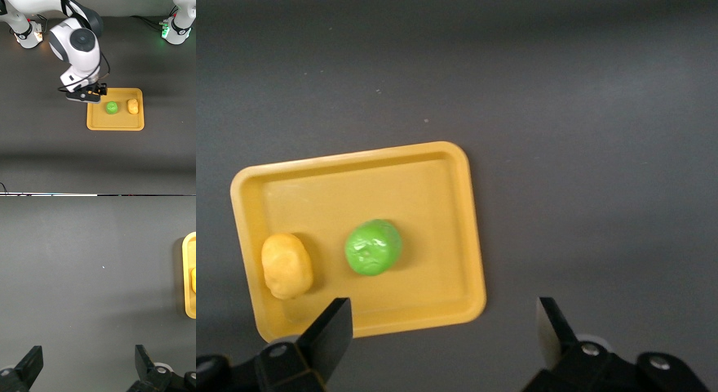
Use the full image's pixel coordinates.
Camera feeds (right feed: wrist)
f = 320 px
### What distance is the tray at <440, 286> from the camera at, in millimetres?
476 millimetres.

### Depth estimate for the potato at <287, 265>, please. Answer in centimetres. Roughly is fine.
41 centimetres.

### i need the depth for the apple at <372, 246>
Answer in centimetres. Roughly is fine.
40 centimetres.

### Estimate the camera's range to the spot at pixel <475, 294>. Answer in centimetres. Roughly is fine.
46 centimetres.

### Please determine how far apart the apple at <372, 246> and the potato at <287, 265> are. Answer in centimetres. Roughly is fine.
12 centimetres.

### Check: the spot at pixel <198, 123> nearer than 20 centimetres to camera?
No.

